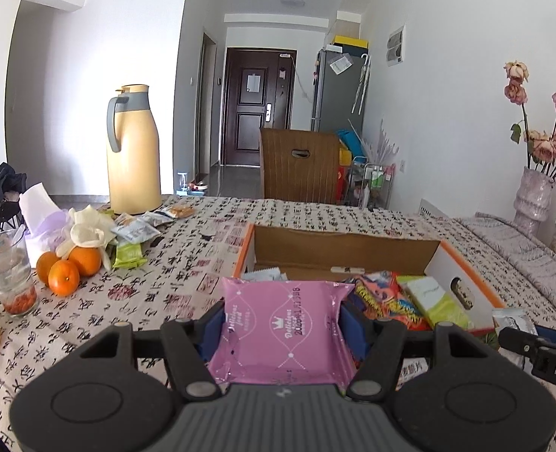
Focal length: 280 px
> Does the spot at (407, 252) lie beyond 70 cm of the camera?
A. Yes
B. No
B
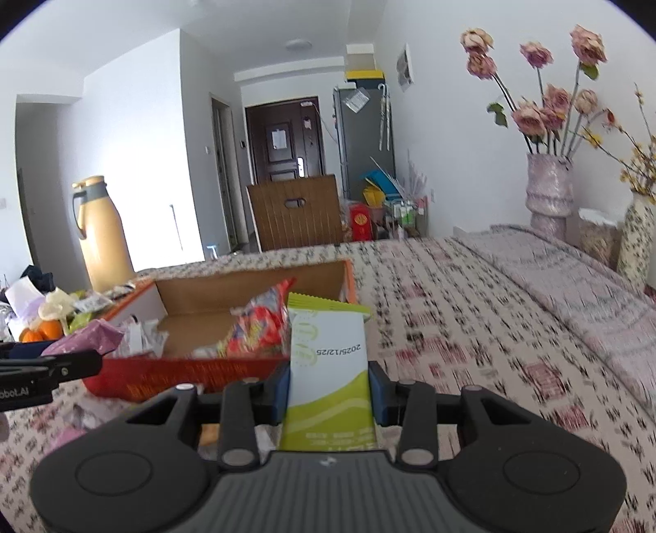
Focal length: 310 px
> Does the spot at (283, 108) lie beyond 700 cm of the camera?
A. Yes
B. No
B
